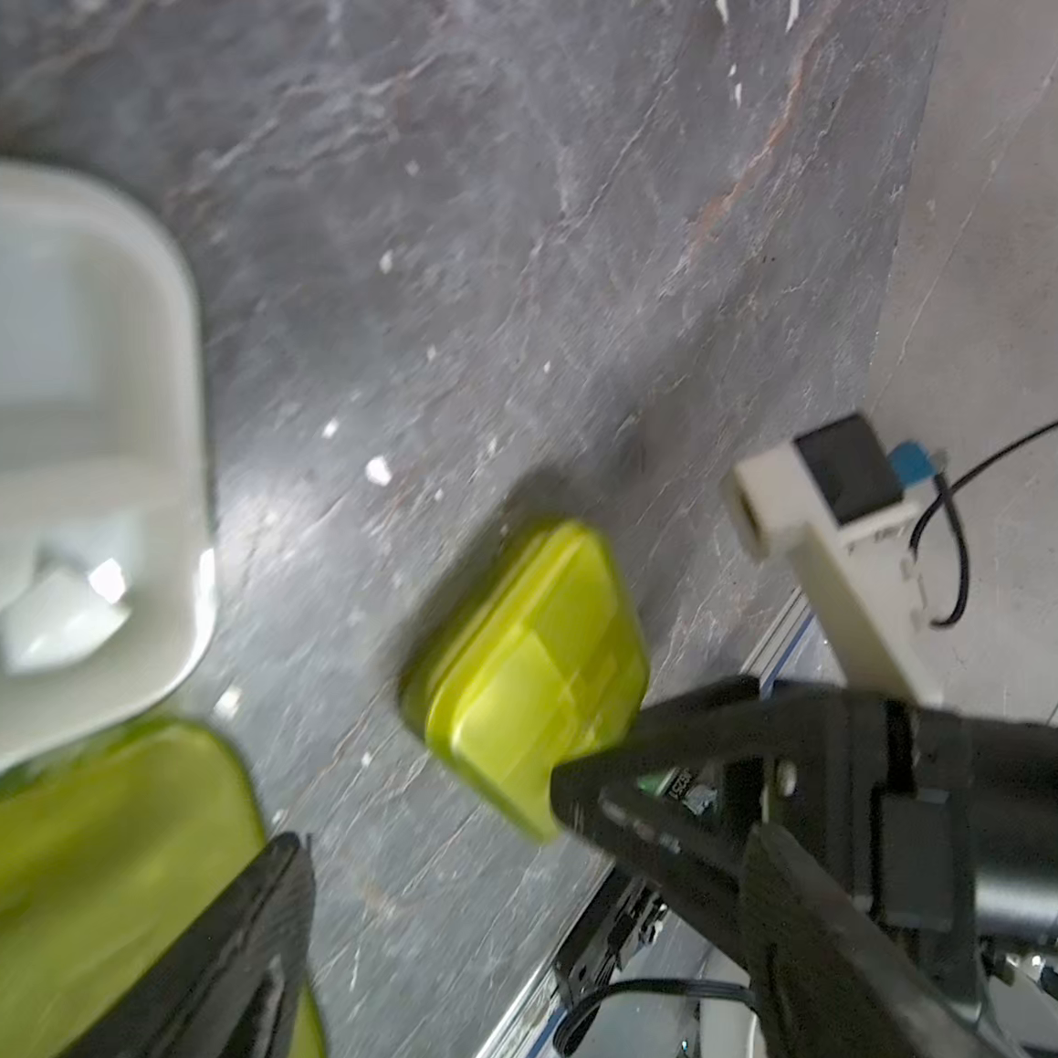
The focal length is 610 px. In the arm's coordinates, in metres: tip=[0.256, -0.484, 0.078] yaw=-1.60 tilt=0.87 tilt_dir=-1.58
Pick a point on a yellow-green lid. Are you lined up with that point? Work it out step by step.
Yellow-green lid: pixel (525, 686)
Where the gripper would land if lowered straight down: (312, 694)
Offset right in the image ≈ 0.047 m
Offset up in the image ≈ -0.018 m
Image right, in the arm's axes = (cos(yaw), sin(yaw)) = (cos(-1.60), sin(-1.60)) = (-0.029, -1.000)
Image up, in the arm's axes = (-sin(yaw), cos(yaw)) = (1.000, -0.029)
Move = offset right × image right + offset up × image up = 0.047 × (-0.029, -1.000) + (-0.018) × (1.000, -0.029) = (-0.019, -0.046) m
New position = tip + move = (0.256, -0.484) + (-0.019, -0.046) = (0.237, -0.530) m
Length of the move = √((-0.019)² + (-0.046)²) = 0.050 m
Lined up (within 0.02 m)? 0.050 ≥ 0.02, so no
